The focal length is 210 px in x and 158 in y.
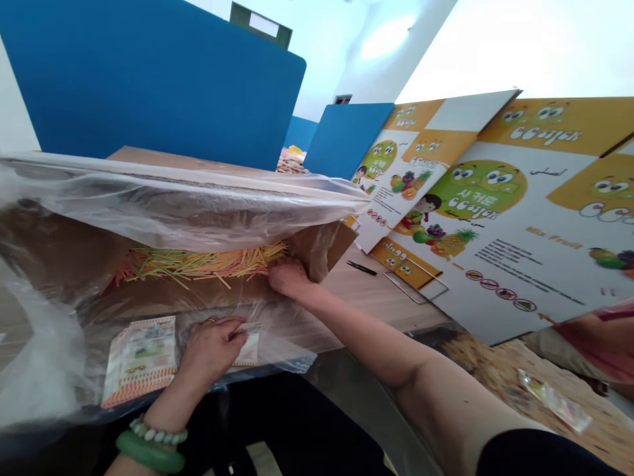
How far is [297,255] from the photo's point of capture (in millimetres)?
490

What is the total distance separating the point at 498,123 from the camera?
0.532m

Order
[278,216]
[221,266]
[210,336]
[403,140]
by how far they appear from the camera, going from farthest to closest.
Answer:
1. [403,140]
2. [221,266]
3. [210,336]
4. [278,216]

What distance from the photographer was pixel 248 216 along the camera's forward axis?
0.184m

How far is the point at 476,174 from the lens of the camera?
58.0cm

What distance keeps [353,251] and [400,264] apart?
16.9cm

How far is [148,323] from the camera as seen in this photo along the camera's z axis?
0.964 feet

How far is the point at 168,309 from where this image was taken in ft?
1.053

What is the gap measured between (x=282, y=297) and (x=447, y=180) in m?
0.601

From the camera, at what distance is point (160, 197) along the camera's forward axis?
0.142 meters

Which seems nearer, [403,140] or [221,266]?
[221,266]

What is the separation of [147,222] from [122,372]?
0.967ft

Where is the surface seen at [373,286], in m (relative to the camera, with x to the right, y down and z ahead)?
(0.160, 0.188, 0.639)

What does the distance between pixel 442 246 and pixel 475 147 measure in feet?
1.083

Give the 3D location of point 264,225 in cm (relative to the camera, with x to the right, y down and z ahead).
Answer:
(-5.7, -1.8, 21.3)

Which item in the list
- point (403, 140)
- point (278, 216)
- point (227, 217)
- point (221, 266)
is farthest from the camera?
point (403, 140)

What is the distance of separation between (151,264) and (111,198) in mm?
356

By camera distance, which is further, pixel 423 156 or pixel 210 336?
pixel 423 156

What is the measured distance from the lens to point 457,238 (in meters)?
0.616

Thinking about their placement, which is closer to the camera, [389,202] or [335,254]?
[335,254]

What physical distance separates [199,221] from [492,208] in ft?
2.130

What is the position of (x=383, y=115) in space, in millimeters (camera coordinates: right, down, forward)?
(333, -841, 1134)

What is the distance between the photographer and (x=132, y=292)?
0.320 m
